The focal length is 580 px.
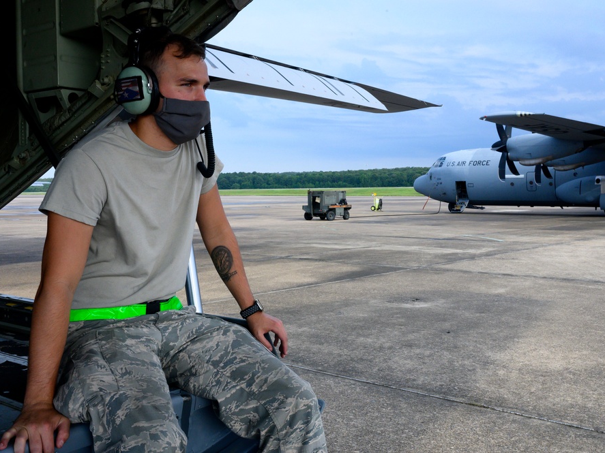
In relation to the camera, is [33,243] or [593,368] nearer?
[593,368]

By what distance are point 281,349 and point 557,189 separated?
22.2m

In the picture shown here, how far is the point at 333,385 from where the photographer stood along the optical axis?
12.4 feet

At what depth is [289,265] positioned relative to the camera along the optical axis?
9.59 m

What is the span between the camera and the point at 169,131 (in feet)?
7.31

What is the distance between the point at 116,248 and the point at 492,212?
26.0 meters

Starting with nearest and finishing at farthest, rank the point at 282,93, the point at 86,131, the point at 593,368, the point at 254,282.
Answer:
1. the point at 86,131
2. the point at 593,368
3. the point at 282,93
4. the point at 254,282

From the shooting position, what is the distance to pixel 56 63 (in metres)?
3.34

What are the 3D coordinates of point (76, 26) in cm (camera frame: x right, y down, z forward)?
(-127, -113, 328)

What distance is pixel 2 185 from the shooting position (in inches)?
146

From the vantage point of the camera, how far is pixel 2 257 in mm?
10858

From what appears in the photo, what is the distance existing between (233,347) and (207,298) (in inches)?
192

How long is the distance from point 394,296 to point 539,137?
15.3 meters

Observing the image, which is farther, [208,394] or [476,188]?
[476,188]

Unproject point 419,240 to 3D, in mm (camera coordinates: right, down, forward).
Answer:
(2761, 323, 13585)

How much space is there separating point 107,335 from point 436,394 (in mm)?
2302

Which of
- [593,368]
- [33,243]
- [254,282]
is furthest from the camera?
[33,243]

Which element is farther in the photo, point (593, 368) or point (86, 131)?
point (593, 368)

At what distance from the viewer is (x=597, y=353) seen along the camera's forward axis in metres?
4.48

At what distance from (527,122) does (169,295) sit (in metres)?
16.6

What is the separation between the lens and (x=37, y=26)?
3437 millimetres

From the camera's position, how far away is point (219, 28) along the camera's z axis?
324cm

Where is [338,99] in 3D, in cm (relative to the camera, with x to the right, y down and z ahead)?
(40, -139, 632)
